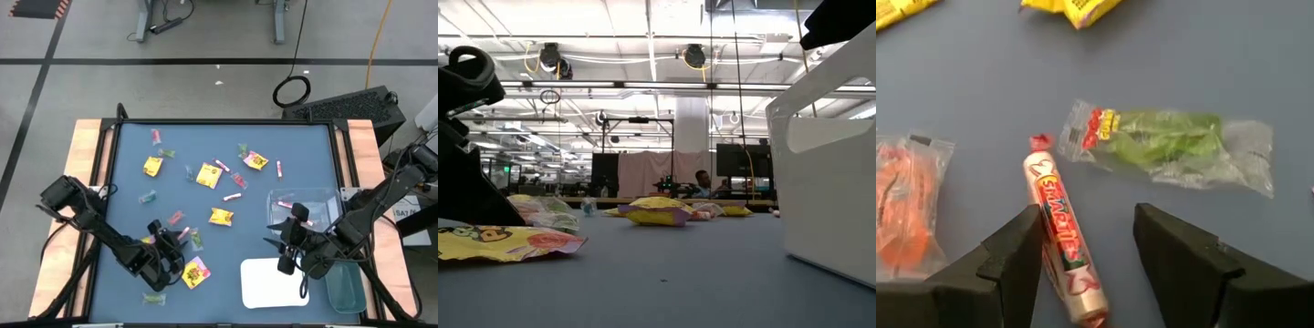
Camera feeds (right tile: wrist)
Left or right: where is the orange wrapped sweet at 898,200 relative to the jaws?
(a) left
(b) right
a
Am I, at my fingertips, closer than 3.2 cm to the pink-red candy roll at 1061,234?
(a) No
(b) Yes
b
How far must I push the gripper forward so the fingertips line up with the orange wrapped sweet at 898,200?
0.5 cm
